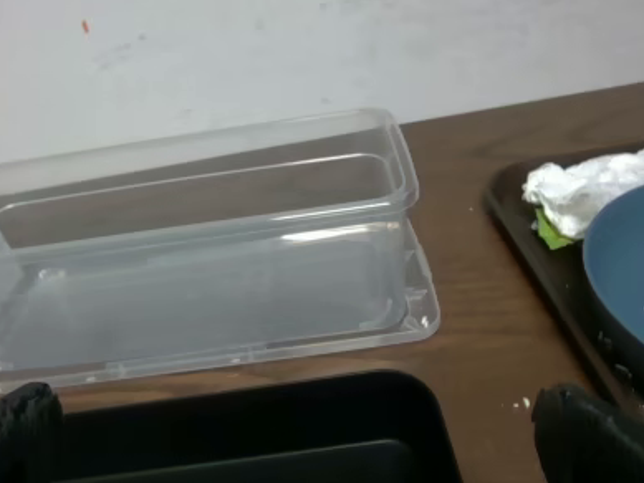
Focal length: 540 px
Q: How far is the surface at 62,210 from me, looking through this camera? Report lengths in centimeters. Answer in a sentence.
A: Relative to the camera, the surface at 62,210 sits at a depth of 40.4 cm.
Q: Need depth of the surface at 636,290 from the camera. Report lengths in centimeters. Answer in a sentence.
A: Measured from the camera, the surface at 636,290 is 32.5 cm away.
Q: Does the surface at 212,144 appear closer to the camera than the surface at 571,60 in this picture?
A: yes
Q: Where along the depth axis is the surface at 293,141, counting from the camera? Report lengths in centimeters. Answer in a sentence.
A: Measured from the camera, the surface at 293,141 is 38.3 cm away.
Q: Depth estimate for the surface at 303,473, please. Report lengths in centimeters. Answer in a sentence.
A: The surface at 303,473 has a depth from the camera of 26.4 cm.
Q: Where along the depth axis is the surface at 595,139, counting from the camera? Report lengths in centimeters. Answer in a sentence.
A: The distance between the camera and the surface at 595,139 comes out to 50.9 cm.
